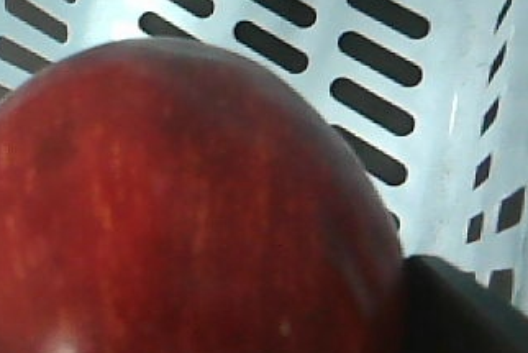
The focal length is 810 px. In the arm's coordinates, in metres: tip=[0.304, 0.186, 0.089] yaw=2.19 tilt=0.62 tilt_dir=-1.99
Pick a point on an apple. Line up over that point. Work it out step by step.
Apple: pixel (145, 307)
Going straight down, the gripper lands at: (157, 320)
Error right in the image ≈ 0.009 m
Error up in the image ≈ 0.004 m
Image right, in the arm's axes = (cos(yaw), sin(yaw)) = (cos(2.19), sin(2.19)) = (-0.580, 0.814)
Image up, in the arm's axes = (-sin(yaw), cos(yaw)) = (-0.814, -0.580)
Move = error right × image right + error up × image up = 0.009 × (-0.580, 0.814) + 0.004 × (-0.814, -0.580) = (-0.008, 0.005) m
Target = tip + move = (0.304, 0.186) + (-0.008, 0.005) = (0.296, 0.191) m
Length of the move = √((-0.008)² + 0.005²) = 0.009 m
Lined up already (within 0.02 m)? 0.009 < 0.02, so yes
